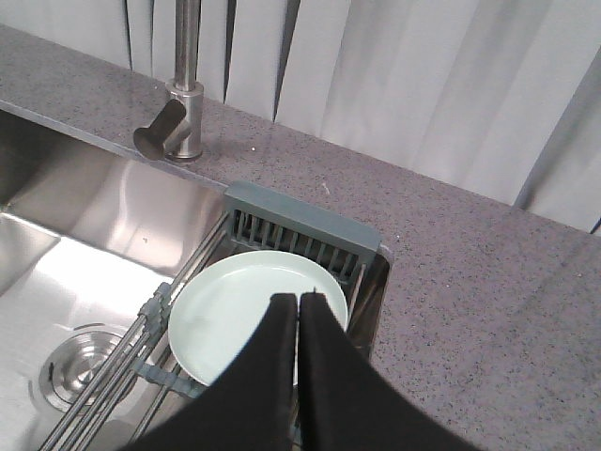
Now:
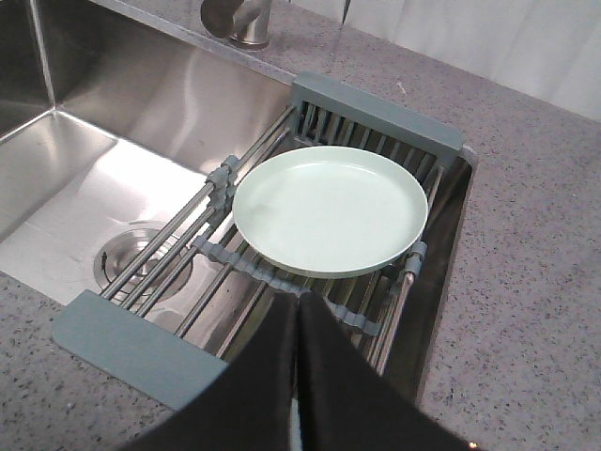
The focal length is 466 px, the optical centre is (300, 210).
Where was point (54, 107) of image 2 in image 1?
[1, 210]
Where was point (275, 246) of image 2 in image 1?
[210, 363]
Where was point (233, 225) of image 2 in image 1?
[168, 346]
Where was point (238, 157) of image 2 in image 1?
[181, 252]
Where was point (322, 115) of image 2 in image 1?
[254, 220]
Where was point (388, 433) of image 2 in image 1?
on the gripper
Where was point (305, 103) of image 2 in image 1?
[238, 211]
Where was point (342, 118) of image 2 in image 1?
[272, 224]
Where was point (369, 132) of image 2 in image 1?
[297, 235]
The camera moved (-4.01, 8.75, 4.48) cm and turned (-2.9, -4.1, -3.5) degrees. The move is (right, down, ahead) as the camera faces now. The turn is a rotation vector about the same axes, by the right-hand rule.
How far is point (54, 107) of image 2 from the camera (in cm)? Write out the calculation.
Same point in image 1: (1, 210)
Lens distortion: small
Corrected for the turn = (1, 210) rotated by (2.9, 4.1, 3.5) degrees = (47, 170)
Disparity in y = 170 - 107 = 63 px
Pixels from centre = 170 - 210 = -40 px
Depth = (focal length * move down - pixels from centre * move ahead) / disparity = (466 * 8.75 - (-40) * 4.48) / 63 = (4077.5 - (-179.2)) / 63 = 4256.7 / 63 = 67.6 cm
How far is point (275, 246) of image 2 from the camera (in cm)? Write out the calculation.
Same point in image 1: (210, 363)
Lens distortion: small
Corrected for the turn = (210, 363) rotated by (2.9, 4.1, 3.5) degrees = (237, 331)
Disparity in y = 331 - 246 = 85 px
Pixels from centre = 331 - 210 = 121 px
Depth = (focal length * move down - pixels from centre * move ahead) / disparity = (466 * 8.75 - 121 * 4.48) / 85 = (4077.5 - 542.08) / 85 = 3535.42 / 85 = 41.6 cm
